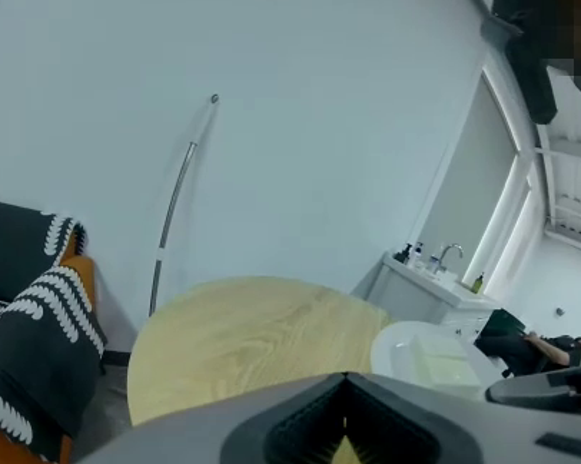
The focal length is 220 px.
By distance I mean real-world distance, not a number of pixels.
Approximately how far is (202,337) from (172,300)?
0.104 meters

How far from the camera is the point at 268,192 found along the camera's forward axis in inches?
33.07

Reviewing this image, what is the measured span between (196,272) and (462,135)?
183.4cm

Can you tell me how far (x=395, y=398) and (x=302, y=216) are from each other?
0.861m

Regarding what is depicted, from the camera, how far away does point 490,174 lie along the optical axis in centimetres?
147.5

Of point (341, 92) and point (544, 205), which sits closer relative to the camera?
point (341, 92)

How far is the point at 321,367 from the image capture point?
0.273m

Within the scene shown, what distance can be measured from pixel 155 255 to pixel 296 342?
26.38 inches

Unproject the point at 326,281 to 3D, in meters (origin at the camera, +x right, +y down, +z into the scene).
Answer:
(0.178, 0.247, 1.050)

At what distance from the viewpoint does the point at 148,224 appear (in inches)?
28.69

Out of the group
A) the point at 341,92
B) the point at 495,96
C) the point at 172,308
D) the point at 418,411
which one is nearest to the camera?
the point at 418,411

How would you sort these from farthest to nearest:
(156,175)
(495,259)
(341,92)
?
(495,259) > (341,92) > (156,175)

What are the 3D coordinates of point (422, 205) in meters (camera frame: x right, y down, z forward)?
(0.771, -0.184, 1.132)

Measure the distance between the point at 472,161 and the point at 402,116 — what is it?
981mm

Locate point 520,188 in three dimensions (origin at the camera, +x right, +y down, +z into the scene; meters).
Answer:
(2.620, -0.671, 1.667)

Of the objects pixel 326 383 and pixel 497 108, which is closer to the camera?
pixel 326 383

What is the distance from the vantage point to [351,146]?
0.891 meters

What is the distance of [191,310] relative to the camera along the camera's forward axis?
0.333m

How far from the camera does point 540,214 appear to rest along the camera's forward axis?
7.512 ft

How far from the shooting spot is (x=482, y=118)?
1251 mm

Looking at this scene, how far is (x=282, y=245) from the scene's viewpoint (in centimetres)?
91.9

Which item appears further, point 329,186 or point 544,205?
point 544,205

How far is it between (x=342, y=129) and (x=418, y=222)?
73.2 cm
